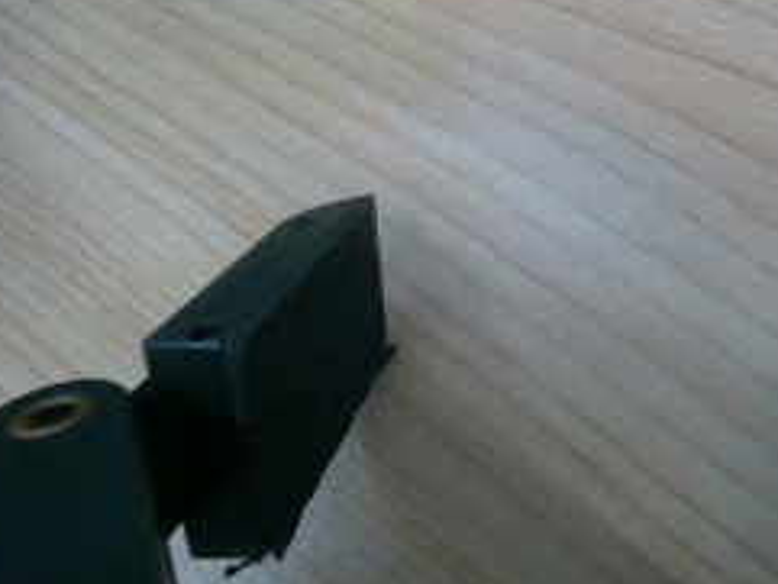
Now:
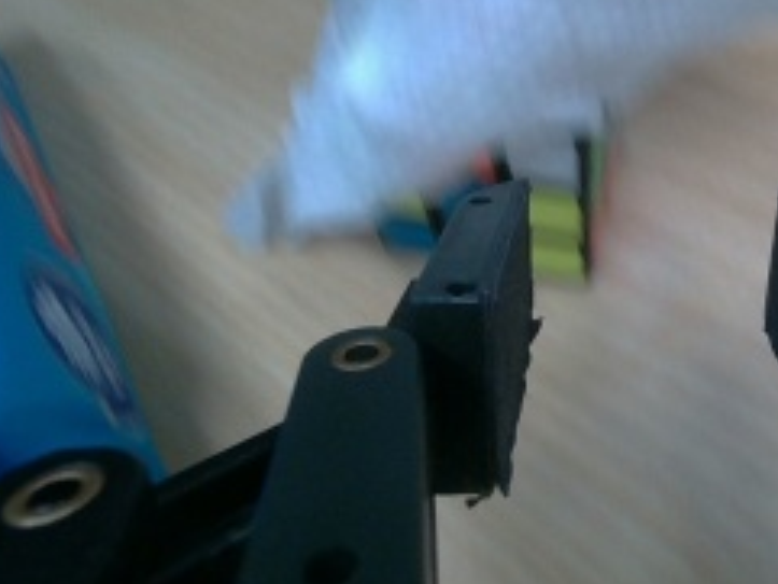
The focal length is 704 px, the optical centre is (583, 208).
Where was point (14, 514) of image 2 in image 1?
on the gripper
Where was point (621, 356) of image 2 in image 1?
[448, 33]
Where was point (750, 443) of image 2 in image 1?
[605, 122]
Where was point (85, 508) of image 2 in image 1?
on the gripper
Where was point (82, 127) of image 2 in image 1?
out of view
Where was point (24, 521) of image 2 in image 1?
on the gripper
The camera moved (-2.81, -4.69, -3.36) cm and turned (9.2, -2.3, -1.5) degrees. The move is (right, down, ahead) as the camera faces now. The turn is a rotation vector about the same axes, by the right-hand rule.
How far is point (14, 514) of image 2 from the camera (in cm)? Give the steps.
In image 1: it moves with the camera, so can't triangulate
Depth ≈ 5.2 cm
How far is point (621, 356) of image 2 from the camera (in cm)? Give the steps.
In image 1: (448, 33)
Lens distortion: small
With the camera's turn undone = (448, 33) rotated by (-9.2, 2.3, 1.5) degrees = (483, 147)
Parallax in y = 147 - 356 = -209 px
Pixels from centre = 147 - 208 = -61 px
Depth = (focal length × move down - pixels from centre × move ahead) / parallax = (704 × (-4.69) - (-61) × (-3.36)) / (-209) = (-3301.76 - 204.96) / (-209) = -3506.72 / (-209) = 16.8 cm
